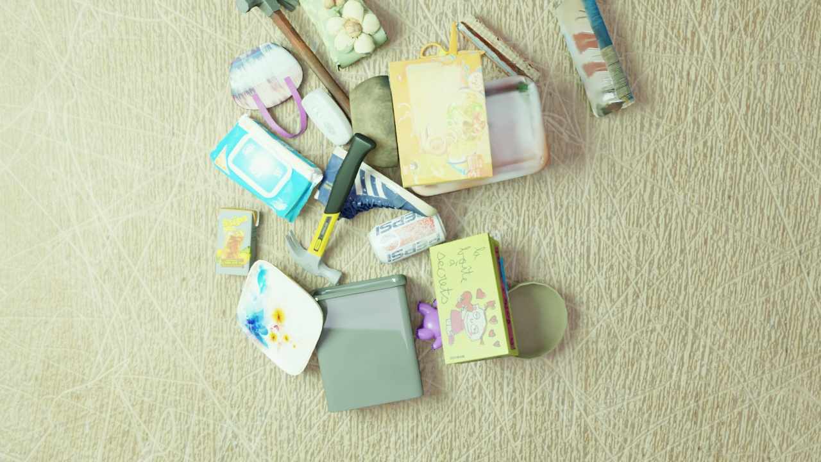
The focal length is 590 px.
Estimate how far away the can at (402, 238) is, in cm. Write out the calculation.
Opposite edges: (372, 249), (442, 221)
Actual size ~ 14.2 cm
Apparent size = sqrt((442 - 372)**2 + (249 - 221)**2) = 75 px
Depth = focal length * actual size / apparent size = 590 * 14.2 / 75 = 111.7 cm
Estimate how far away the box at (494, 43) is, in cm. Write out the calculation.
Opposite edges: (461, 20), (534, 80)
Actual size ~ 17.9 cm
Apparent size = sqrt((534 - 461)**2 + (80 - 20)**2) = 94 px
Depth = focal length * actual size / apparent size = 590 * 17.9 / 94 = 112.4 cm
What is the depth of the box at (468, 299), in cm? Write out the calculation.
Opposite edges: (463, 237), (481, 359)
Actual size ~ 22.4 cm
Apparent size = sqrt((481 - 463)**2 + (359 - 237)**2) = 123 px
Depth = focal length * actual size / apparent size = 590 * 22.4 / 123 = 107.4 cm
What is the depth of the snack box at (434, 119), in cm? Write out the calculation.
Opposite edges: (431, 56), (446, 182)
Actual size ~ 20.5 cm
Apparent size = sqrt((446 - 431)**2 + (182 - 56)**2) = 127 px
Depth = focal length * actual size / apparent size = 590 * 20.5 / 127 = 95.2 cm
